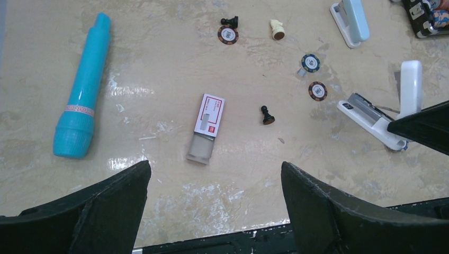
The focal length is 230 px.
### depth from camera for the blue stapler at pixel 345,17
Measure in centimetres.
47.0 centimetres

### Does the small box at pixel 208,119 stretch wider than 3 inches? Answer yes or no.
No

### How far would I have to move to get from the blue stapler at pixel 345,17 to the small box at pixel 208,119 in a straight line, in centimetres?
36.6 centimetres

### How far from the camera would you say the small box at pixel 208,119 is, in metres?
0.370 metres

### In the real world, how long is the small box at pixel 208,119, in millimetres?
111 millimetres

